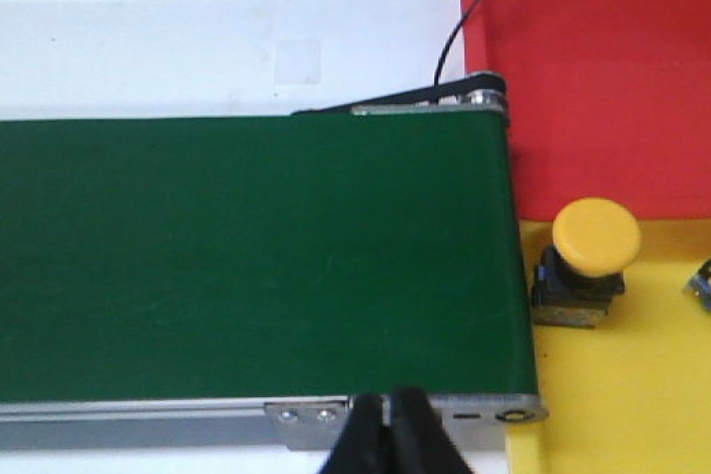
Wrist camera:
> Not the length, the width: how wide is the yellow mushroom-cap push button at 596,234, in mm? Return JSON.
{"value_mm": 38}
